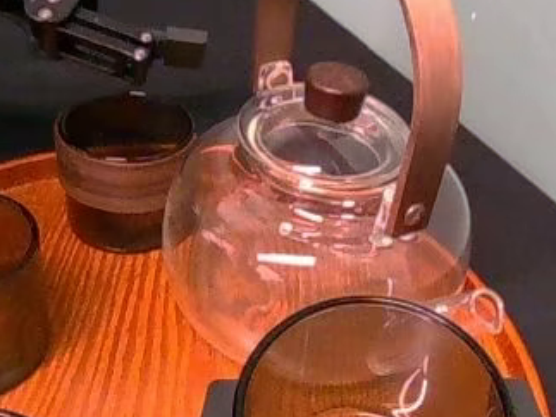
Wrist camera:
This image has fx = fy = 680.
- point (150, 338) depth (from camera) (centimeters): 31.5
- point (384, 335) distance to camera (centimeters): 18.7
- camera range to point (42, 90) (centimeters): 49.3
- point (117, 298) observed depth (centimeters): 33.4
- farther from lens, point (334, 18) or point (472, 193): point (334, 18)
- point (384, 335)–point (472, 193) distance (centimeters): 27.4
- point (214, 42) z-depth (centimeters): 58.8
